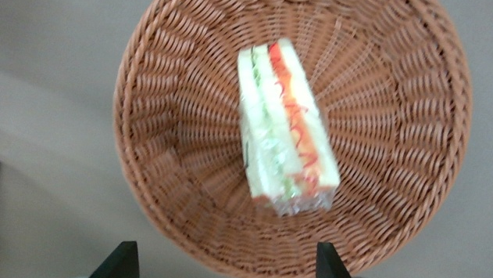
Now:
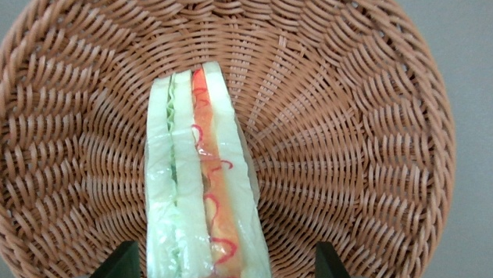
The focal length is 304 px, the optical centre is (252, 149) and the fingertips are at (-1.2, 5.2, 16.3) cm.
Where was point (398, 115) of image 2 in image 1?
[428, 84]
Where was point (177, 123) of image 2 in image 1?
[263, 81]
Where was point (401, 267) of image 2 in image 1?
[422, 202]
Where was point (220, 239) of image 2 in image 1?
[304, 153]
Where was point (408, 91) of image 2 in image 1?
[437, 64]
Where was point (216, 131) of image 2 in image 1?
[293, 87]
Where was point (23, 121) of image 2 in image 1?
[145, 79]
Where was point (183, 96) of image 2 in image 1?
[264, 63]
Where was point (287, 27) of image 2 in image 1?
[343, 12]
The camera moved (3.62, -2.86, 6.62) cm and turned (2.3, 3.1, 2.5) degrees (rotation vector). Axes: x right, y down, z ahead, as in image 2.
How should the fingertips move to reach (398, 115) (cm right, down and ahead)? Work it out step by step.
In image 1: (428, 84)
Lens distortion: small
With the camera's turn undone = (428, 84) rotated by (-2.3, -3.1, -2.5) degrees = (403, 91)
Disparity in y = 91 - 115 = -24 px
Pixels from centre = 91 - 149 = -58 px
Depth = (focal length * move down - pixels from centre * move ahead) / disparity = (304 * (-2.86) - (-58) * 6.62) / (-24) = (-869.44 - (-383.96)) / (-24) = -485.48 / (-24) = 20.2 cm
Right of the camera = (x - centre x) * depth / focal length = (398 - 252) * 20.2 / 304 = 9.7 cm
Down from the camera = (y - centre y) * depth / focal length = (115 - 149) * 20.2 / 304 = -2.3 cm
Offset = (right, down, depth) - fingertips = (9.7, -2.3, 20.2) - (-1.2, 5.2, 16.3) = (10.9, -7.5, 3.9) cm
Between the fingers? no
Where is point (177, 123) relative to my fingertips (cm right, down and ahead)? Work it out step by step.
In image 1: (263, 81)
Lens distortion: small
With the camera's turn undone = (263, 81) rotated by (-2.3, -3.1, -2.5) degrees = (244, 94)
Disparity in x = 244 - 177 = 67 px
Pixels from centre = 244 - 252 = -8 px
Depth = (focal length * move right - pixels from centre * move ahead) / disparity = (304 * 3.62 - (-8) * 6.62) / 67 = (1100.48 - (-52.96)) / 67 = 1153.44 / 67 = 17.2 cm
Right of the camera = (x - centre x) * depth / focal length = (177 - 252) * 17.2 / 304 = -4.2 cm
Down from the camera = (y - centre y) * depth / focal length = (123 - 149) * 17.2 / 304 = -1.5 cm
Offset = (right, down, depth) - fingertips = (-4.2, -1.5, 17.2) - (-1.2, 5.2, 16.3) = (-3.0, -6.7, 0.9) cm
Between the fingers? no
